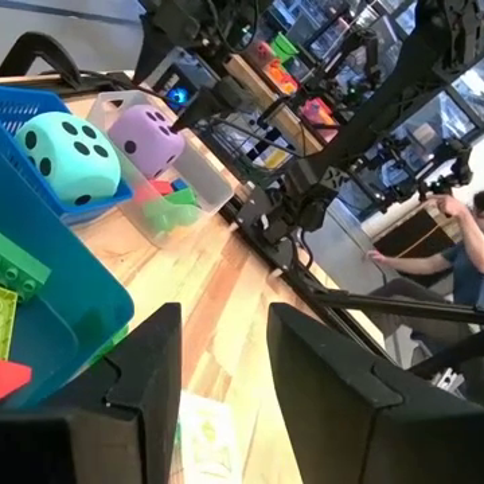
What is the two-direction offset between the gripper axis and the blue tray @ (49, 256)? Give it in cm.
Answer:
left 12.7 / down 7.4
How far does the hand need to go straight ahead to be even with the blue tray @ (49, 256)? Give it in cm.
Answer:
23.5
